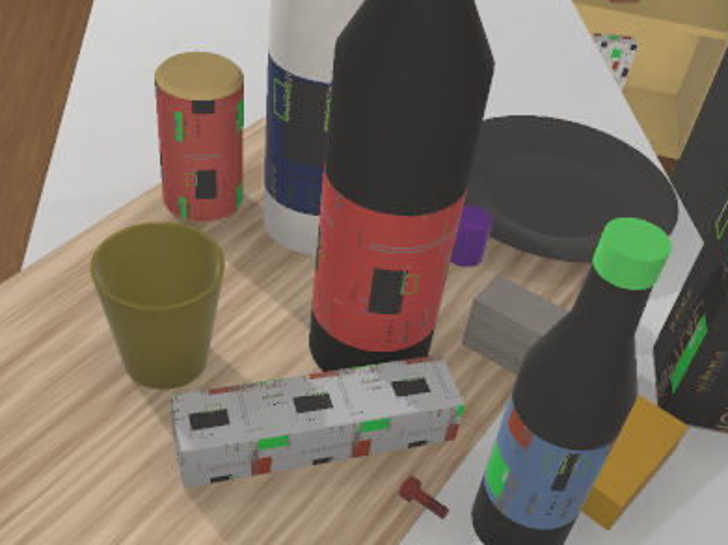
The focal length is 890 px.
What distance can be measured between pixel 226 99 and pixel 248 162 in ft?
0.469

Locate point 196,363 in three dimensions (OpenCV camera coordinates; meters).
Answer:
(-0.113, 0.061, 0.592)

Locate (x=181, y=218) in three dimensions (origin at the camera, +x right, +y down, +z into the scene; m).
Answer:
(-0.149, -0.044, 0.726)

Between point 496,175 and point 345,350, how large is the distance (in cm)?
29.4

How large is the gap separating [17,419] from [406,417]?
25.1cm

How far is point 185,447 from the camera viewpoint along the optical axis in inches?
20.34

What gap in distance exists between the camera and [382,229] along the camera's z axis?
52.0 cm

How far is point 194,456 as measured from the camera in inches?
20.50

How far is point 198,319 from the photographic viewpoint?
0.554 m

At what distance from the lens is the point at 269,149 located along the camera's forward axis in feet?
2.226

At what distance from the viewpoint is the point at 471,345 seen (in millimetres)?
652

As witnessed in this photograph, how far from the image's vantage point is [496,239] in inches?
28.66

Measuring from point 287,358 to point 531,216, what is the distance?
0.270m

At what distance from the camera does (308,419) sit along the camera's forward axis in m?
0.542

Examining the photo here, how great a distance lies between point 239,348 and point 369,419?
0.130 m

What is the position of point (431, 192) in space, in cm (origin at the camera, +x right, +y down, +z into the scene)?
(3.8, -4.5, 50.5)

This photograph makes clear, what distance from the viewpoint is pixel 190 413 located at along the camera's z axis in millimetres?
535
